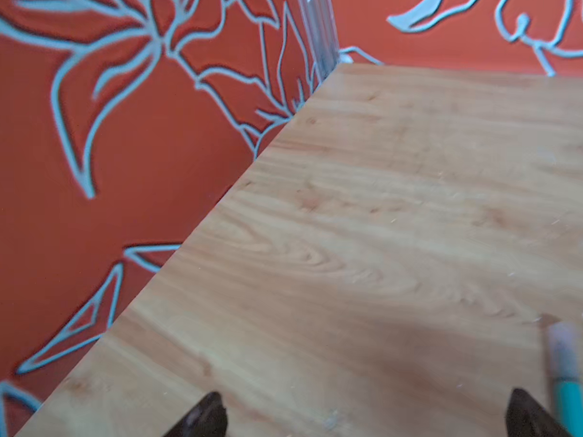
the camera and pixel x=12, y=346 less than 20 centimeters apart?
no
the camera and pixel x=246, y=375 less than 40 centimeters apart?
yes
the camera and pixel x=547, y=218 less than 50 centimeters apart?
yes
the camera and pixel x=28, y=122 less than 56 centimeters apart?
yes
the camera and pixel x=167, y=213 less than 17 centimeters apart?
no
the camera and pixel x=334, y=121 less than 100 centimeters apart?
yes
